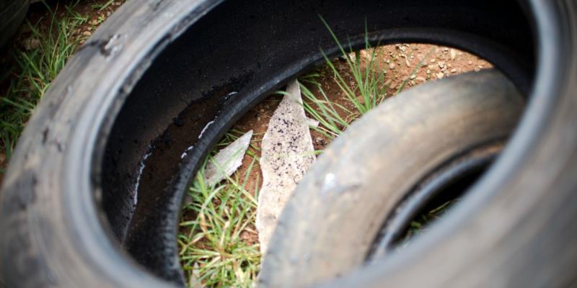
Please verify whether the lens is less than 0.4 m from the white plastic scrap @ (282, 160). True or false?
False.
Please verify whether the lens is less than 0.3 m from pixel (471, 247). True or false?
False.
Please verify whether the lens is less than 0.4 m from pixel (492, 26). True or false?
False.
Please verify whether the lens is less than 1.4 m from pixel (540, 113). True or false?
True.
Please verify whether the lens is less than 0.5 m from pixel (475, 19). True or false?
False.
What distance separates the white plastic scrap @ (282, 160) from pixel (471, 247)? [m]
0.338 m.
